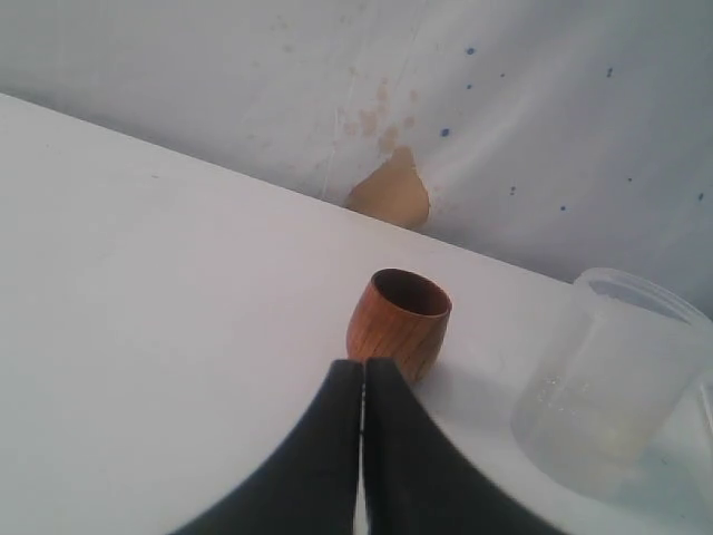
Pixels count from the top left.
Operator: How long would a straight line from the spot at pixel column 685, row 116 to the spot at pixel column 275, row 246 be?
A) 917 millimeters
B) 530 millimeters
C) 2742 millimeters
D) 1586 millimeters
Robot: B
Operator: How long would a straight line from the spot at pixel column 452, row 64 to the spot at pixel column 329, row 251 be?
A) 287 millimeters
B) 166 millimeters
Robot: A
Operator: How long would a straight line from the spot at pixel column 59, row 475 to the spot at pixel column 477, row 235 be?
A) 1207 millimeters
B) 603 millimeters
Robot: B
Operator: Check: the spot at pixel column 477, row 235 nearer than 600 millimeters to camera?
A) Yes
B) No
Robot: B
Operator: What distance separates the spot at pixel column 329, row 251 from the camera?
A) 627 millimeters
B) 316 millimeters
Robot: A
